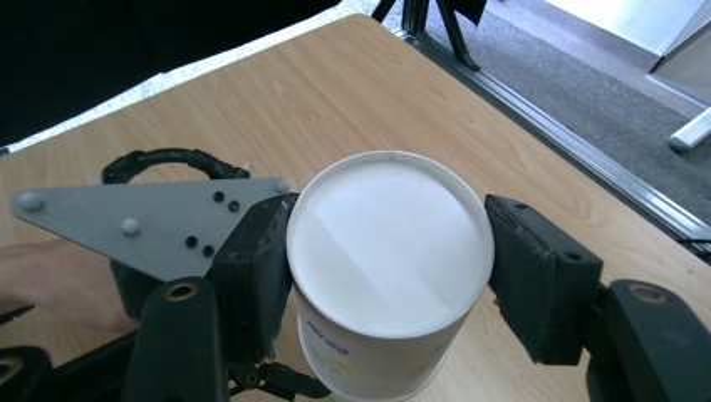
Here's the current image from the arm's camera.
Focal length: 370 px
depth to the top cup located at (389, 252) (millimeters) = 85
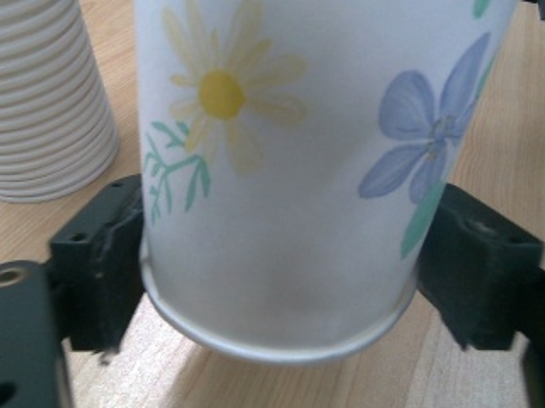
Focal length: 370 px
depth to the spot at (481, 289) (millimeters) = 75
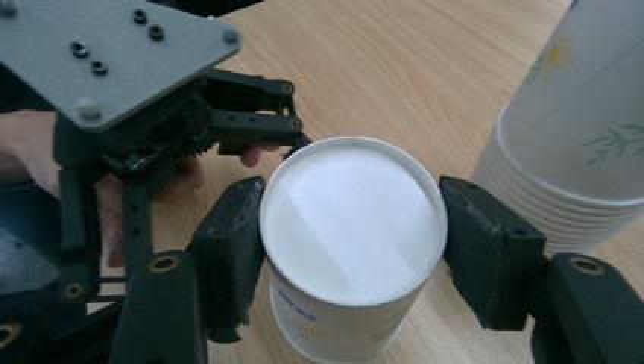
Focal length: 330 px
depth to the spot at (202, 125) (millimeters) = 161
